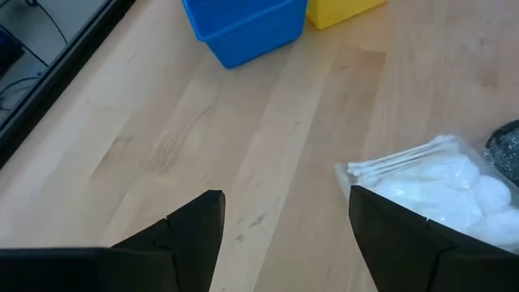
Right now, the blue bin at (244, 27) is 18.3 cm from the gripper tips.
